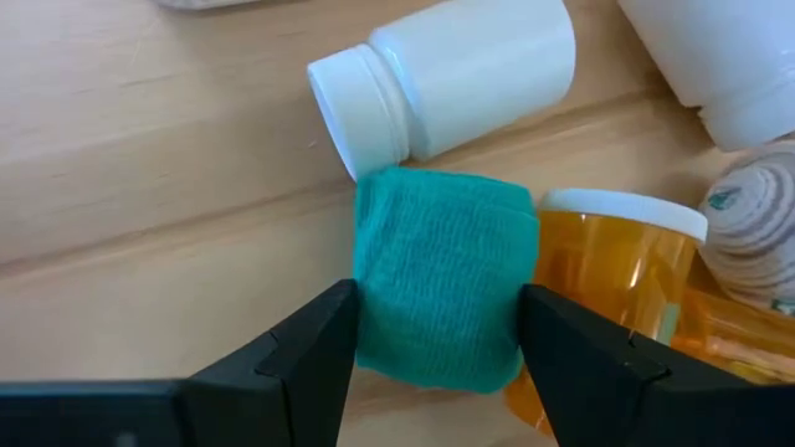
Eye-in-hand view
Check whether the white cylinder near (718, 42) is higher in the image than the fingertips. Yes.
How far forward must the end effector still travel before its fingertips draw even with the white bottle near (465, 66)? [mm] 24 mm.
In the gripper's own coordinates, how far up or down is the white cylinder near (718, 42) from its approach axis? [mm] Up by 68 mm.
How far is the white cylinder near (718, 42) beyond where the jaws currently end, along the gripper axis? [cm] 4.4 cm.
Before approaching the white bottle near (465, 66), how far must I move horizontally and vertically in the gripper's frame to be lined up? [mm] Right by 8 mm; up by 60 mm.
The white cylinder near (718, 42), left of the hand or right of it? Right.
